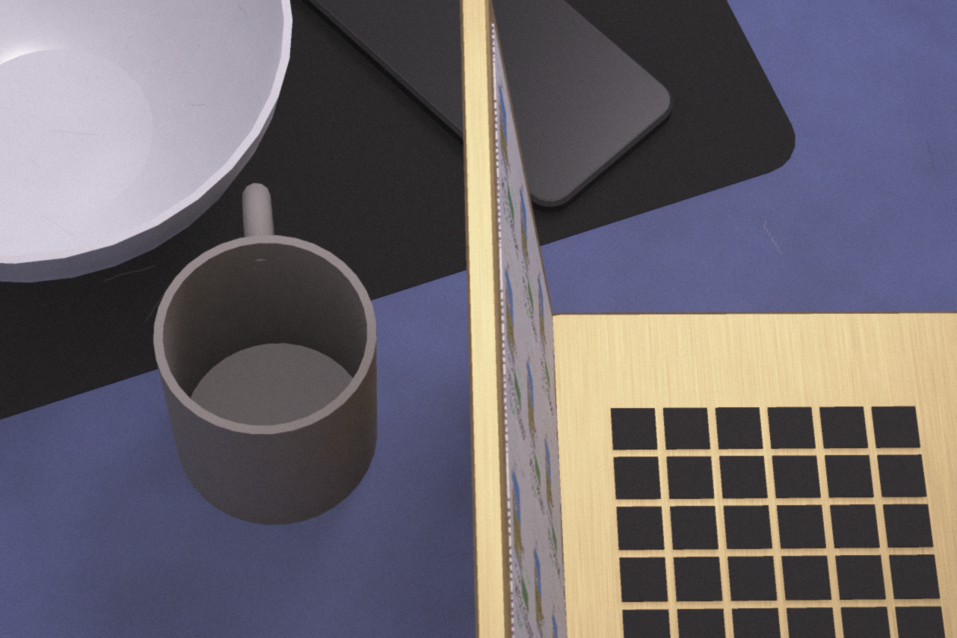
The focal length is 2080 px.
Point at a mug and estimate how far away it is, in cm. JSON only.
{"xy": [269, 365], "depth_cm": 76.2}
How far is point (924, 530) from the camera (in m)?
0.734
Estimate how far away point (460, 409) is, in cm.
76.2
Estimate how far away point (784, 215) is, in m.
0.804
